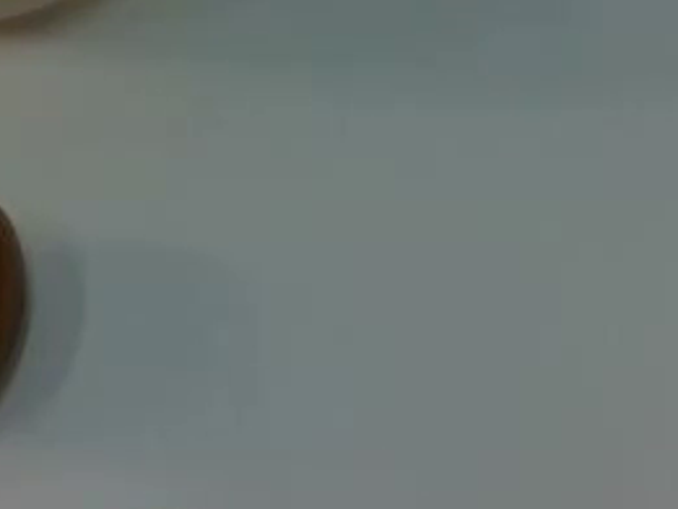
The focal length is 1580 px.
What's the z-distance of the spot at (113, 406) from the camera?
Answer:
About 18.0 inches.
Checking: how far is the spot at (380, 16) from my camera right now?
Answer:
About 21.9 inches.
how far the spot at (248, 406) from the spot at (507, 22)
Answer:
About 7.1 inches.
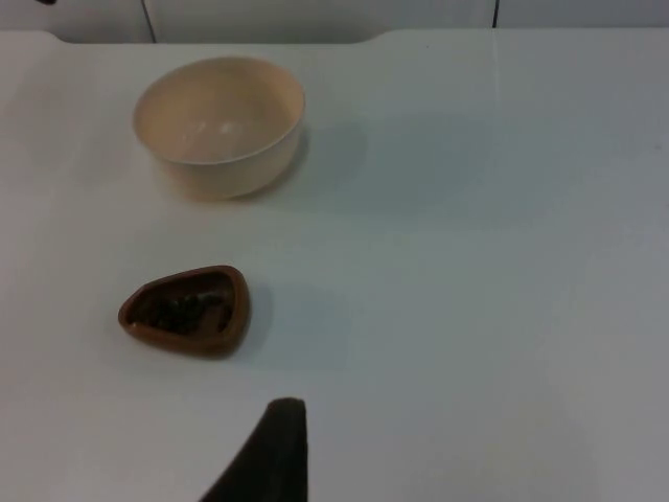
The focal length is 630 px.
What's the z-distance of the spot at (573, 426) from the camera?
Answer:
About 16.1 inches.
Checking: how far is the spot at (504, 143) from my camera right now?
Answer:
About 23.1 inches.
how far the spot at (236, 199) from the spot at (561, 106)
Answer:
About 12.7 inches.
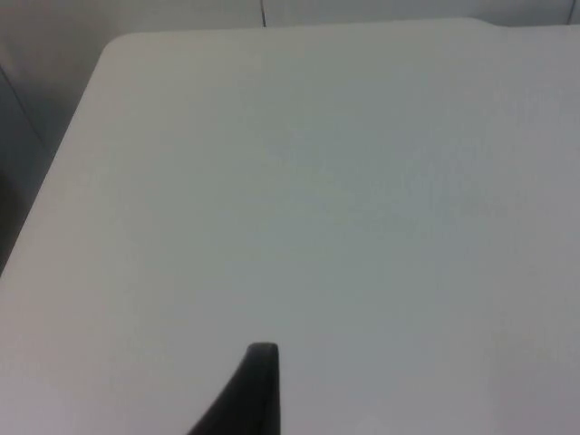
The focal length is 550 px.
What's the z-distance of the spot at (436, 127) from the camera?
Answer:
About 23.2 inches.
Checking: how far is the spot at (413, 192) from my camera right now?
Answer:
About 20.8 inches.
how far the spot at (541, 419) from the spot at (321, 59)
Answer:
About 18.5 inches.
